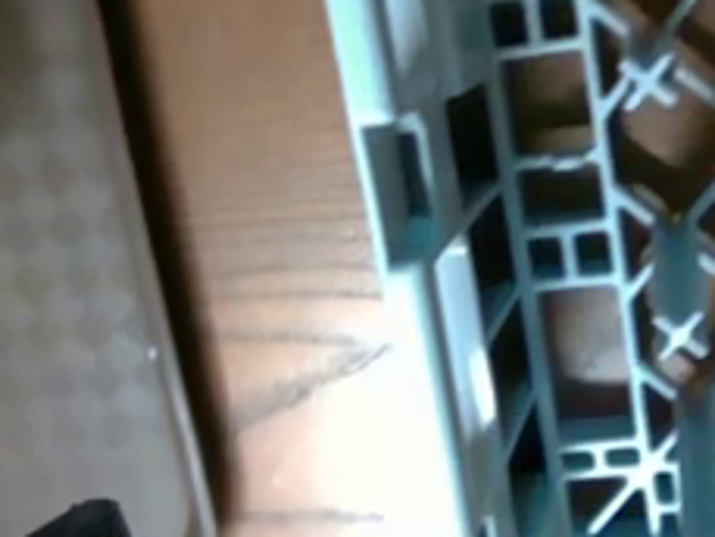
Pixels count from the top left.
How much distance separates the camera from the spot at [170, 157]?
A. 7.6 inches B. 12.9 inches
B
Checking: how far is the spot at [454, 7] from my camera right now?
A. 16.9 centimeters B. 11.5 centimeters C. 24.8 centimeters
C
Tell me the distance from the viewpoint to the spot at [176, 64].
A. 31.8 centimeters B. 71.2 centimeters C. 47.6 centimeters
A
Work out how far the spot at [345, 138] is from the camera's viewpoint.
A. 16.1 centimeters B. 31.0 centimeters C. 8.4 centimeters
B
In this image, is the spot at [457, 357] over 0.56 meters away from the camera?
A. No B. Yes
A
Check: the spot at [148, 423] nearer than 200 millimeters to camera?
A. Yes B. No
B
